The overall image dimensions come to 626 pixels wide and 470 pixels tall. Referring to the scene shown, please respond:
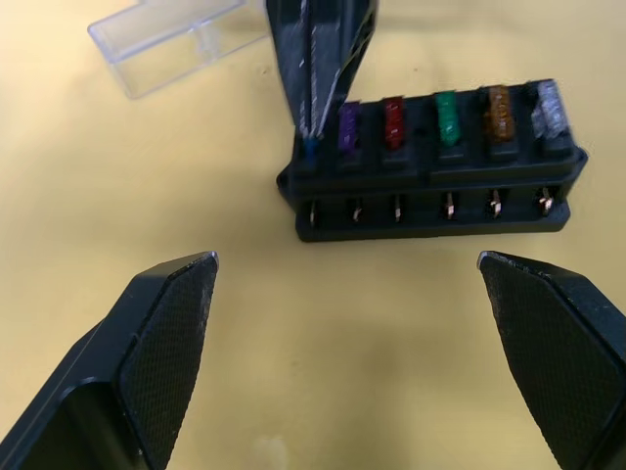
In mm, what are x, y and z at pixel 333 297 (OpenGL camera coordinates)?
(7, -22, -130)

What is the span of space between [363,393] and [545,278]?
63mm

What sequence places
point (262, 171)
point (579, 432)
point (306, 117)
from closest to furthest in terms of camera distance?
1. point (579, 432)
2. point (306, 117)
3. point (262, 171)

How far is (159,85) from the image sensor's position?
7.57 inches

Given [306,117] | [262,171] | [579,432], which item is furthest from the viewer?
[262,171]

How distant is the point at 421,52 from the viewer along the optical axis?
0.593 feet

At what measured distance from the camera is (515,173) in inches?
4.54

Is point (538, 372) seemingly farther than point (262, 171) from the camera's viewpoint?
No

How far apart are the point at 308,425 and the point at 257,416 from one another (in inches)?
0.60

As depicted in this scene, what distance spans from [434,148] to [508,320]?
5.7cm

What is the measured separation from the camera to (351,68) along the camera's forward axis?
0.111m

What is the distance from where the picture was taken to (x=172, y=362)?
0.231ft

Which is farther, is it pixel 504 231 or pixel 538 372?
pixel 504 231

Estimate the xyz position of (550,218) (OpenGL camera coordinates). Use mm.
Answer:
(78, 4, -125)

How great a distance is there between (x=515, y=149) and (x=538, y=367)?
6.6cm

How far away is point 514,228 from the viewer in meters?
0.130

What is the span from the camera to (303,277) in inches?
5.30

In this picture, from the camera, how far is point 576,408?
0.064 m

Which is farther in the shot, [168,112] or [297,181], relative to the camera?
[168,112]

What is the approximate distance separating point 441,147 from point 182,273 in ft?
0.278

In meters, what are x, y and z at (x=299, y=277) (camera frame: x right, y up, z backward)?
(-0.004, -0.016, -0.135)

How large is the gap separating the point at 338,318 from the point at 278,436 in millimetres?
39

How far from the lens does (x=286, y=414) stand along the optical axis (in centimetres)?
11.3
